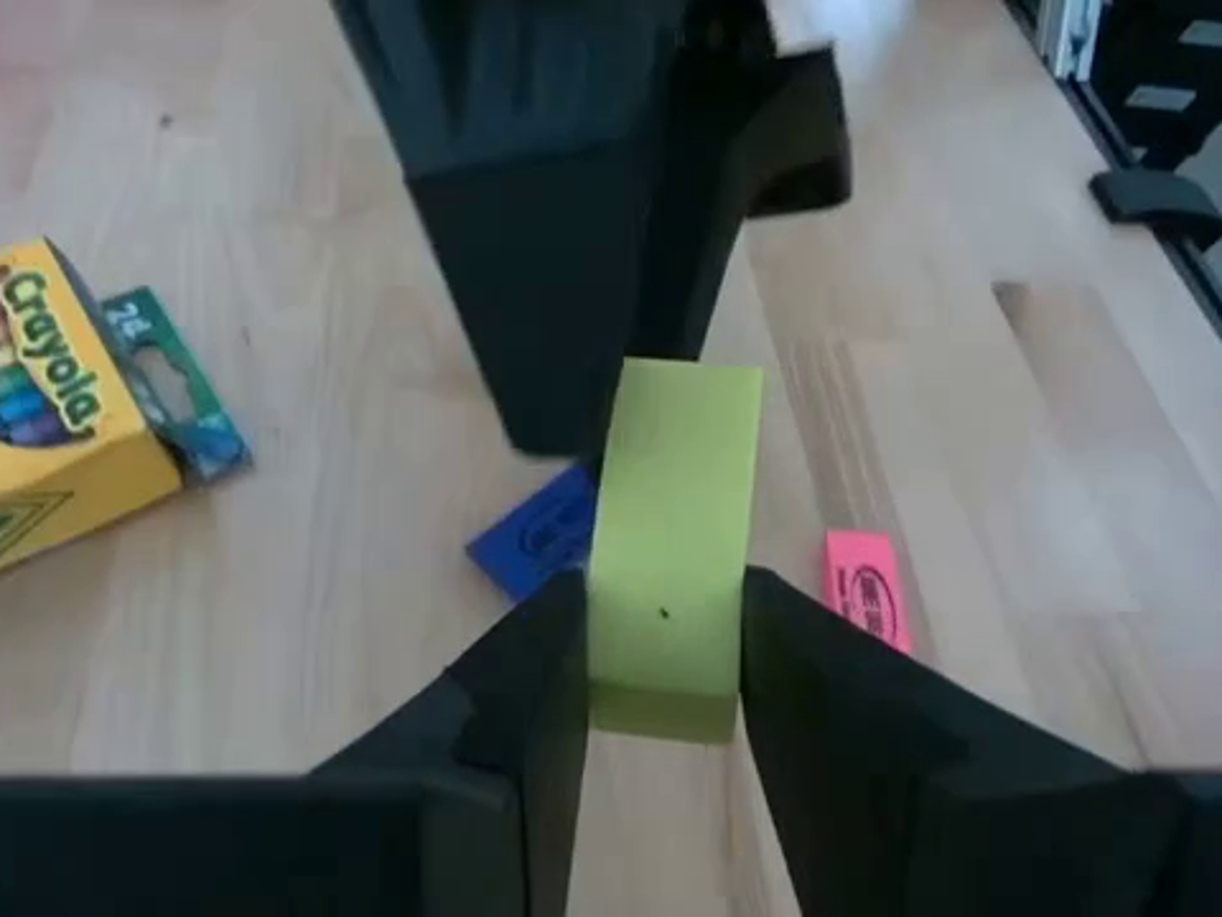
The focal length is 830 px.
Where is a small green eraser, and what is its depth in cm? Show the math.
Location: (681, 441)
Edge pixels: (654, 736), (685, 362)
Size in pixels = sqrt((685 - 654)^2 + (736 - 362)^2) = 375 px
Actual size ≈ 4.8 cm
Depth = focal length * actual size / size in pixels = 830 * 4.8 / 375 = 10.6 cm
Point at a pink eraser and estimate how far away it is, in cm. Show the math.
Location: (864, 569)
Edge pixels: (826, 592), (902, 592)
Size in pixels = 902 - 826 = 76 px
Actual size ≈ 2.1 cm
Depth = focal length * actual size / size in pixels = 830 * 2.1 / 76 = 22.9 cm
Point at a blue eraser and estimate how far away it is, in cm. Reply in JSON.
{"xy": [540, 536], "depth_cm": 21.3}
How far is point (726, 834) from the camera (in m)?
0.187
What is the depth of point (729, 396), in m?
0.109
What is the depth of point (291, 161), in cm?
28.0
